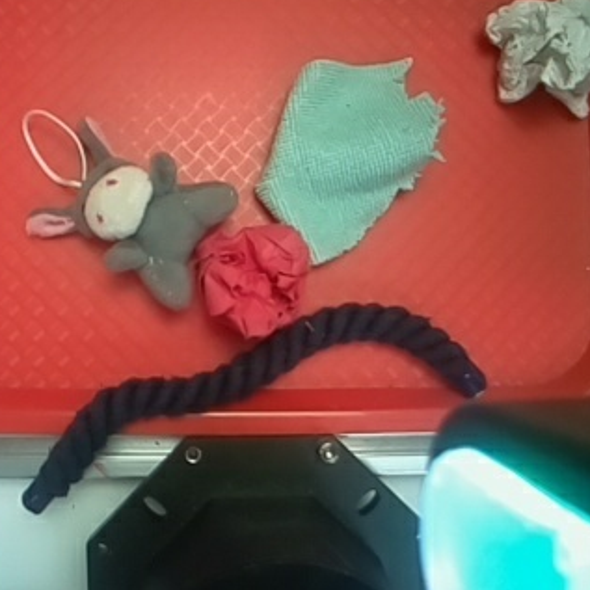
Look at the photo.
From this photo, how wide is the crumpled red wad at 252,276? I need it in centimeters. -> 4.5 centimeters
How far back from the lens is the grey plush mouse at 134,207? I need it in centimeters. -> 25.4 centimeters
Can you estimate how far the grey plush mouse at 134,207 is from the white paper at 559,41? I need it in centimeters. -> 19.8 centimeters
